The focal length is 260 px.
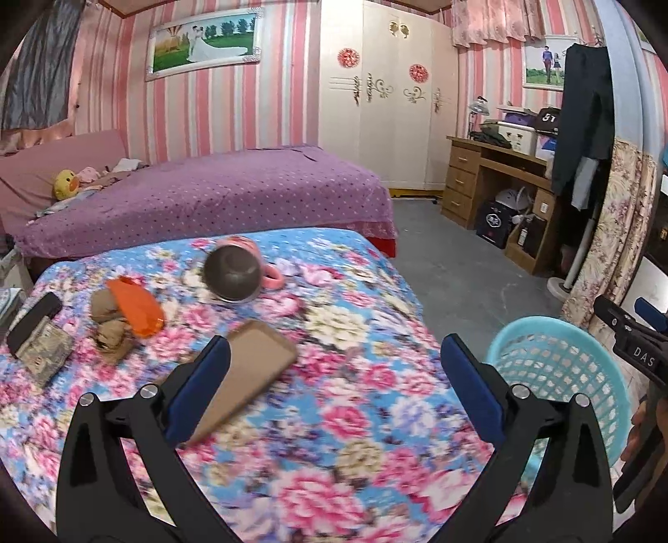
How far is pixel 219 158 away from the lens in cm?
168.0

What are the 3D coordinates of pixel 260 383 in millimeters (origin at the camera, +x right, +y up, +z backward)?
(-66, -106, -209)

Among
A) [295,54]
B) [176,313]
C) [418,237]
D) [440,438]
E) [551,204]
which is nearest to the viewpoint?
[440,438]

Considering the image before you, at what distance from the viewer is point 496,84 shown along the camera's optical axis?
1.686 metres

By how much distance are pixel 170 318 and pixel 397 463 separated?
293mm

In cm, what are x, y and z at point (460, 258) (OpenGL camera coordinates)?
(80.3, 4.6, -150.3)

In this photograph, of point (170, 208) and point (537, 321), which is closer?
point (537, 321)

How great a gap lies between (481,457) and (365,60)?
269.4 centimetres

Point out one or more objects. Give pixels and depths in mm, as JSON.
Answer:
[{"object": "floral cover", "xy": [355, 418], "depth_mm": 183}]

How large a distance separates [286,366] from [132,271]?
1.074ft

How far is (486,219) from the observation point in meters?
1.761

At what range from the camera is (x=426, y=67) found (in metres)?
1.968

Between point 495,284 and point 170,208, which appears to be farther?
point 495,284

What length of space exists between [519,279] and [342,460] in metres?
1.615

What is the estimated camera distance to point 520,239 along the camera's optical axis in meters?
1.474

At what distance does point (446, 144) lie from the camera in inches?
96.61

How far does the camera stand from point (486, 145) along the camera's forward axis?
152.4 cm

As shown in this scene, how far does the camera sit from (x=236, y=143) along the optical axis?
2.475m
